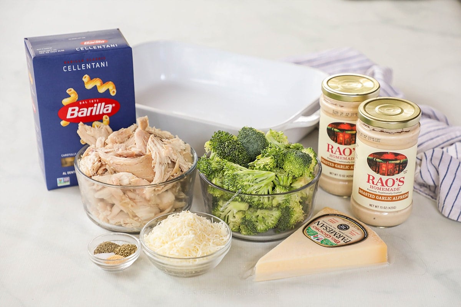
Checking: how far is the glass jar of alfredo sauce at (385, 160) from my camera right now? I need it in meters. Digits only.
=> 0.878
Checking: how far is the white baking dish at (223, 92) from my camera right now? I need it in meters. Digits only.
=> 1.227
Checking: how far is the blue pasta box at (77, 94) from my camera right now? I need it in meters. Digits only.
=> 0.950
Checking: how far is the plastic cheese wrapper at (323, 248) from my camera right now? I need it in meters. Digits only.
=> 0.858
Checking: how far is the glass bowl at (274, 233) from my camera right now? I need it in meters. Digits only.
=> 0.899
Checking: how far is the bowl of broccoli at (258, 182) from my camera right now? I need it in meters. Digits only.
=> 0.866
